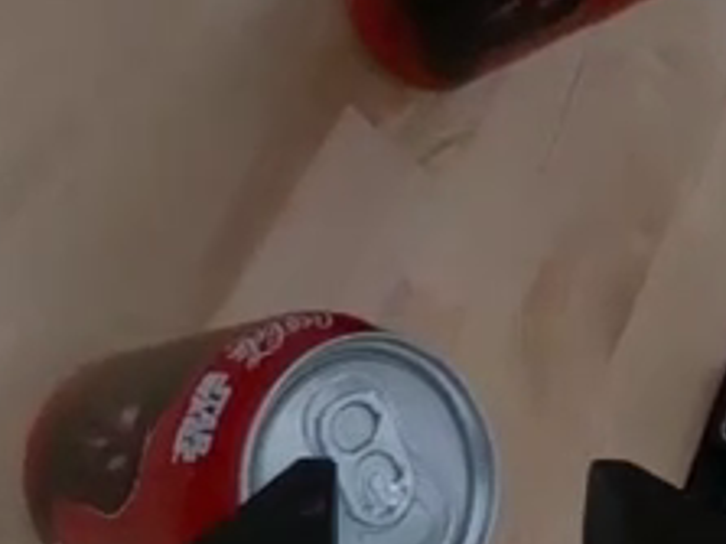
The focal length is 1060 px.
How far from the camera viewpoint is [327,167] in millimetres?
339

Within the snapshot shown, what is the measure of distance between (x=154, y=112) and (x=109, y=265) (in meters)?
0.048

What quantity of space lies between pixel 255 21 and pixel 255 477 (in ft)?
0.630

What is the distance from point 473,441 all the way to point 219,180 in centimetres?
14.5

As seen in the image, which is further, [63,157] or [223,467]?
[63,157]

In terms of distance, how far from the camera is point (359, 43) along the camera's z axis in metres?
0.352

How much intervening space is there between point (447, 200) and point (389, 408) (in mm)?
178

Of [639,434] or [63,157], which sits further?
[639,434]

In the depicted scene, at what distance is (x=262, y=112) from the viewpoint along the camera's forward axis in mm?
330

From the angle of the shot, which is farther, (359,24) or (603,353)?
(603,353)

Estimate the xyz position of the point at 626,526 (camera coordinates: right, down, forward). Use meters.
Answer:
(0.023, 0.022, 0.090)

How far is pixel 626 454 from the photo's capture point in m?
0.390

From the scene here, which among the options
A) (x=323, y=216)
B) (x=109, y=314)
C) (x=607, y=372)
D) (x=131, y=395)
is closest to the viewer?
(x=131, y=395)

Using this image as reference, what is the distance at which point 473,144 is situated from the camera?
0.372 metres

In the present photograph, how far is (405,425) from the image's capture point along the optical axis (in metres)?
0.194

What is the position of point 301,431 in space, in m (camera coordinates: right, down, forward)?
(-0.011, 0.028, 0.183)

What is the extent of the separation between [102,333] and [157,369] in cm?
7.6

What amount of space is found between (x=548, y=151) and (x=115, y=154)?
0.541ft

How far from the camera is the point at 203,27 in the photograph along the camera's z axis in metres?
0.323

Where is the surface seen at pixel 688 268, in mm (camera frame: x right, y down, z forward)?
(131, -1, 422)

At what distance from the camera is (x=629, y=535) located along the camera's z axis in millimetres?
89

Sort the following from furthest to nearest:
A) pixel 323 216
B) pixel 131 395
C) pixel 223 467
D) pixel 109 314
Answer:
pixel 323 216 > pixel 109 314 > pixel 131 395 > pixel 223 467

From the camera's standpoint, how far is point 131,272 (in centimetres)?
29.9
